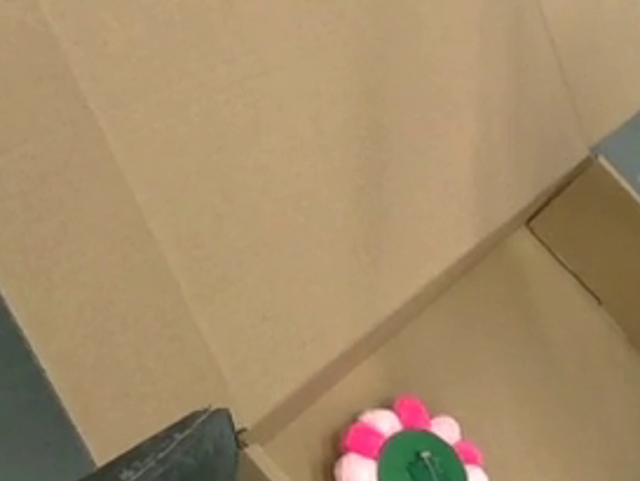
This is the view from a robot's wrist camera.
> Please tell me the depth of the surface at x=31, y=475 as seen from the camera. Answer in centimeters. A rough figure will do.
31 cm
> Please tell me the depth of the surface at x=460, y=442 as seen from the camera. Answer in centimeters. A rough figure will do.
38 cm
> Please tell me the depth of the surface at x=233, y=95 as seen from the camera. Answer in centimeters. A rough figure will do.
30 cm
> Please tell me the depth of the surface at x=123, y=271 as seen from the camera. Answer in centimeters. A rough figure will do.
26 cm
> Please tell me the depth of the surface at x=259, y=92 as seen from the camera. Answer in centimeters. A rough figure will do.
31 cm
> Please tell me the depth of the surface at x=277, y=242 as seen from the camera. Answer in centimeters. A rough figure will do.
30 cm
